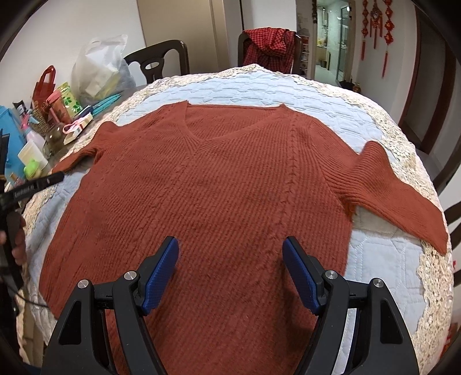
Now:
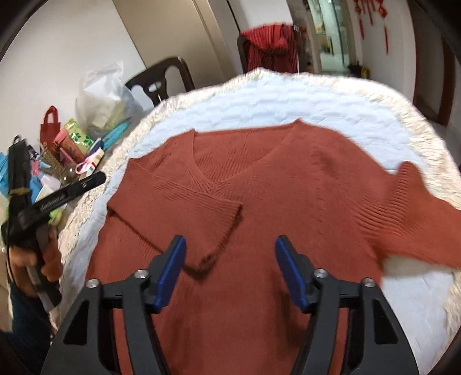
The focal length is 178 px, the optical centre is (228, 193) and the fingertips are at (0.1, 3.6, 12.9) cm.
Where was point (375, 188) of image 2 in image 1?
[344, 160]
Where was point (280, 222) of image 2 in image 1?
[259, 172]
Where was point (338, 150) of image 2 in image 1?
[314, 130]
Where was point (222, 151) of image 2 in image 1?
[212, 119]
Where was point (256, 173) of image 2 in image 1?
[240, 136]
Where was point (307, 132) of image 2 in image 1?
[289, 114]
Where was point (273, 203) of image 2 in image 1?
[254, 158]
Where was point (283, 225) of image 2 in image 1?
[261, 174]
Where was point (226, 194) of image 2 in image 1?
[213, 148]
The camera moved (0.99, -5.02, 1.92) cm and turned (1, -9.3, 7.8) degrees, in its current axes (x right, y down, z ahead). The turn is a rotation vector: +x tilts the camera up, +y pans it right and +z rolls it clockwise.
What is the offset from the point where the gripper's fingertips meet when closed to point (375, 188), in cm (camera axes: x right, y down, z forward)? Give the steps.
Same point in image 1: (344, 160)
Lens distortion: too large to triangulate
Depth by eye: about 13.1 cm
Right of the camera: about 14.5 cm
Down from the camera: about -0.6 cm
From the fingertips = (right, down, depth) - fingertips = (14.5, -0.6, 13.1) - (0.1, 3.6, 12.9) = (14.4, -4.2, 0.2) cm
Between the fingers? no
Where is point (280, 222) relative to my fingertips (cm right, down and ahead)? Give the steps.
Same point in image 1: (259, 172)
Lens distortion: small
Corrected for the turn = (259, 172) rotated by (-1, 9.3, -7.8) degrees = (287, 168)
Disparity in y = 168 - 222 = -54 px
Pixels from centre = 168 - 193 = -25 px
Depth = (focal length * move down - pixels from centre * move ahead) / disparity = (178 * (-5.02) - (-25) * 1.92) / (-54) = (-893.56 - (-48)) / (-54) = -845.56 / (-54) = 15.7 cm
Right of the camera = (x - centre x) * depth / focal length = (280 - 228) * 15.7 / 178 = 4.6 cm
Down from the camera = (y - centre y) * depth / focal length = (222 - 193) * 15.7 / 178 = 2.6 cm
From the fingertips = (right, down, depth) - fingertips = (4.6, 2.6, 15.7) - (0.1, 3.6, 12.9) = (4.5, -1.0, 2.8) cm
Between the fingers? no
